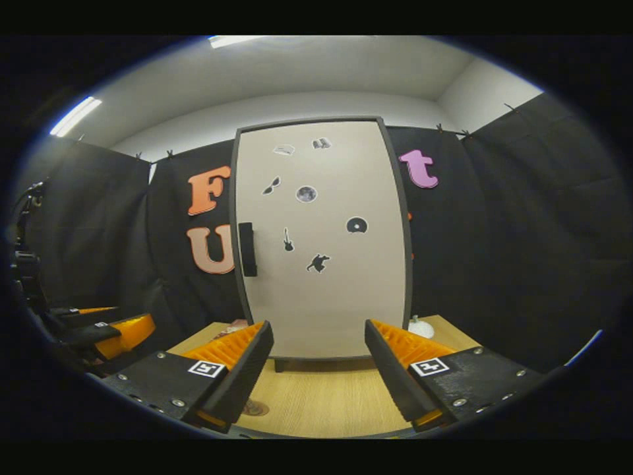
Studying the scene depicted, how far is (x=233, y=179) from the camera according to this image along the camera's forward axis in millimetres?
404

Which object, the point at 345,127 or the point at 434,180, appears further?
the point at 434,180

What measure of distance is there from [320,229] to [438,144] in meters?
1.06

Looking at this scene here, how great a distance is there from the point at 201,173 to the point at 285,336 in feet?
3.45

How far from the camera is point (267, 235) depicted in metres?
0.40

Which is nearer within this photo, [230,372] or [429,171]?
[230,372]

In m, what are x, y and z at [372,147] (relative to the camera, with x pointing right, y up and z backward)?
(0.120, 0.226, -0.381)

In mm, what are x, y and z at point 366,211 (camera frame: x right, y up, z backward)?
(98, 59, -379)

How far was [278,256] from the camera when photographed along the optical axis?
1.289ft

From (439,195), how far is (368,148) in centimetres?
71.5

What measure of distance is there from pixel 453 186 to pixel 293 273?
100.5 cm

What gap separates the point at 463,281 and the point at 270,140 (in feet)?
3.65

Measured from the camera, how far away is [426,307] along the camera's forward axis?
85.7cm

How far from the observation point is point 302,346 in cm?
39.3

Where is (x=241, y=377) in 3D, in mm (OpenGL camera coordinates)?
(-39, -79, -70)

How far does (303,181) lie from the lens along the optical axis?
15.37 inches

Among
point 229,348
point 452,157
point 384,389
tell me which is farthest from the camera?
point 452,157

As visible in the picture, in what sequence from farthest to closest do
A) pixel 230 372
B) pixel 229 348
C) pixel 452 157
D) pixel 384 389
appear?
1. pixel 452 157
2. pixel 384 389
3. pixel 229 348
4. pixel 230 372

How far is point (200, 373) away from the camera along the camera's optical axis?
0.06m

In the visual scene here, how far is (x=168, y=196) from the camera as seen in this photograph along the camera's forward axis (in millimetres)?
860

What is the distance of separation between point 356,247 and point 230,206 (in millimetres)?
283

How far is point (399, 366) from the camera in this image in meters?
0.07

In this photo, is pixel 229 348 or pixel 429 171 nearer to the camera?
pixel 229 348
